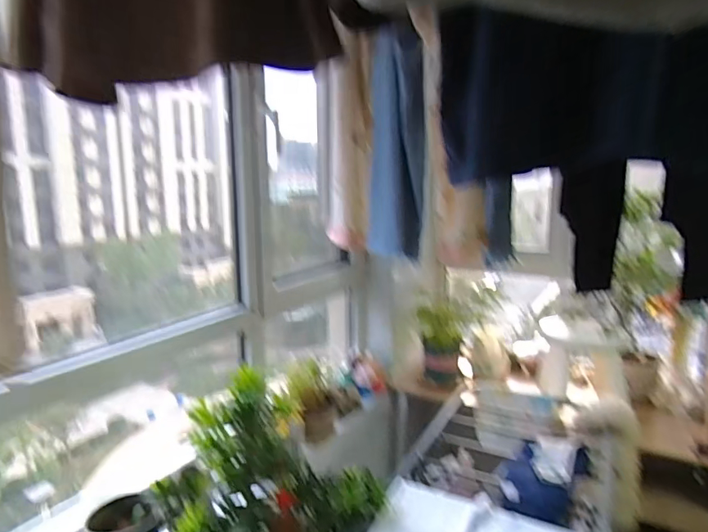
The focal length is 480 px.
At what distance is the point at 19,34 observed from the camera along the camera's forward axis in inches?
20.83

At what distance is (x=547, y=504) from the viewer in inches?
38.10

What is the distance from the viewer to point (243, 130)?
128.7 cm

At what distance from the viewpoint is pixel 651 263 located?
1.664 m

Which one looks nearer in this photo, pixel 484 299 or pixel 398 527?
pixel 398 527

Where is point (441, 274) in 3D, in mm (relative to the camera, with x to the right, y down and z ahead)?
(399, 39, 2187)

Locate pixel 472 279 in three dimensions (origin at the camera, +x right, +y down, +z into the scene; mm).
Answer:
(467, 53, 1902)

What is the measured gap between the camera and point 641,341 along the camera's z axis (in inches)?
67.27

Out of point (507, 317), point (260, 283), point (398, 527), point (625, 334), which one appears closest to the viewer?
point (398, 527)

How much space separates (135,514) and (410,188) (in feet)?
3.179

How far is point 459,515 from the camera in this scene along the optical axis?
3.107ft

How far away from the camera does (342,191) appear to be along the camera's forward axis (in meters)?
0.971

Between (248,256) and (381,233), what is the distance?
393 millimetres

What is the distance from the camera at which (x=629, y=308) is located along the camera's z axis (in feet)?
5.408

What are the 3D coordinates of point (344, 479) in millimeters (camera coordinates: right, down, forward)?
(-19, 433, 979)

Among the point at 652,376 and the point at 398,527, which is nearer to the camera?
the point at 398,527

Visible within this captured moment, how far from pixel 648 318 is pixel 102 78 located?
1.736m

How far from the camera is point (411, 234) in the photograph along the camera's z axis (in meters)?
1.231

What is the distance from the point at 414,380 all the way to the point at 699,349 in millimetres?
1096

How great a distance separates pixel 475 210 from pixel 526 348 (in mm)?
1174

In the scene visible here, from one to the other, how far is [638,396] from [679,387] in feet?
0.623

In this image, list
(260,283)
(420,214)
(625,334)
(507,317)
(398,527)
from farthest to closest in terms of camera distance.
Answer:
(507,317) > (625,334) > (260,283) > (420,214) > (398,527)

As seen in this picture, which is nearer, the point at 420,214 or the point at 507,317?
the point at 420,214
